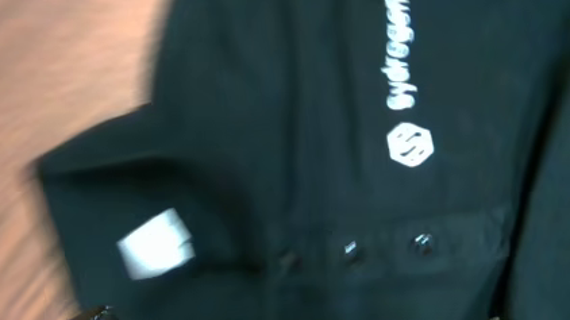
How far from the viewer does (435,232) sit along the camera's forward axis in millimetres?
240

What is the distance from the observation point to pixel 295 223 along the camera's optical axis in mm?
238

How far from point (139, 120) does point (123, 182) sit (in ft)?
0.119

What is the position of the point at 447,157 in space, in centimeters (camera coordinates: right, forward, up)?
(9.3, 24.6, 0.1)

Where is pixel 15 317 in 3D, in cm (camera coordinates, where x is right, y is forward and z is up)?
(-14.3, 23.6, -8.4)

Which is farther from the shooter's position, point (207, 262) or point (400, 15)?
point (400, 15)

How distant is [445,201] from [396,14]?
11.4cm

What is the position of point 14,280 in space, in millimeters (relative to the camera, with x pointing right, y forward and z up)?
(-146, 239, -65)

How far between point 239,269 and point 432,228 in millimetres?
109

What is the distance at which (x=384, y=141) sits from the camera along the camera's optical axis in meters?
0.248

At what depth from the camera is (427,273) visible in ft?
0.775

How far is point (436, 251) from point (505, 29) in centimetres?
14.0

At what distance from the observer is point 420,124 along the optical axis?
249 mm

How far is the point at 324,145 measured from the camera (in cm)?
25.0

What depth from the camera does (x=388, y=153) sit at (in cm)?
24.7

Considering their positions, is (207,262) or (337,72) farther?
(337,72)

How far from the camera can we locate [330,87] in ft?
0.837

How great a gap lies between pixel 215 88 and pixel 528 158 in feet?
0.604

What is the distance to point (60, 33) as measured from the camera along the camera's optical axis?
0.262m

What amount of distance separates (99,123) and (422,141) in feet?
0.599

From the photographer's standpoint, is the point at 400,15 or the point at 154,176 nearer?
the point at 154,176
